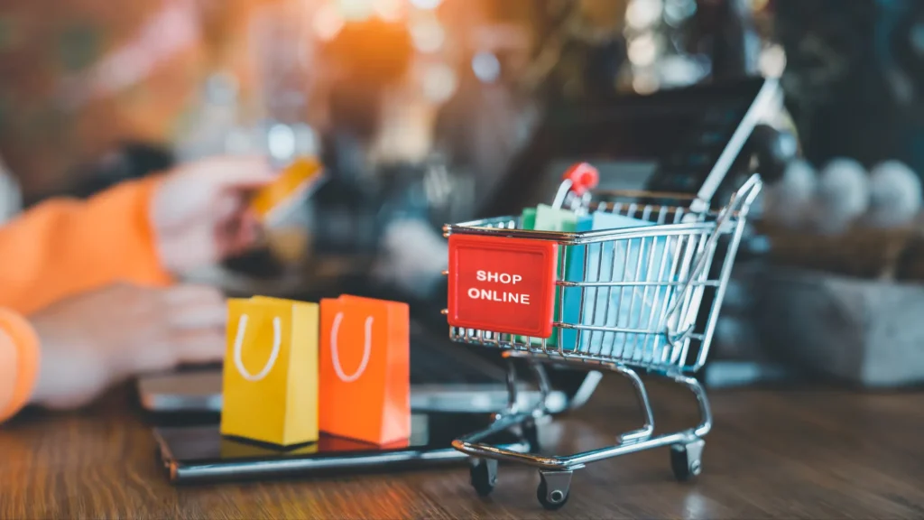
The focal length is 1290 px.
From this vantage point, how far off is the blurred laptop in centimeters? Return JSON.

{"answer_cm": 67.9}

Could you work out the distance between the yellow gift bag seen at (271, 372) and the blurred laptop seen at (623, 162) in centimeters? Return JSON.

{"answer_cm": 25.6}

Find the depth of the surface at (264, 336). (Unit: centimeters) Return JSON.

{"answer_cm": 50.8}

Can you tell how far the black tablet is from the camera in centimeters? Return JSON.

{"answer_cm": 49.6}

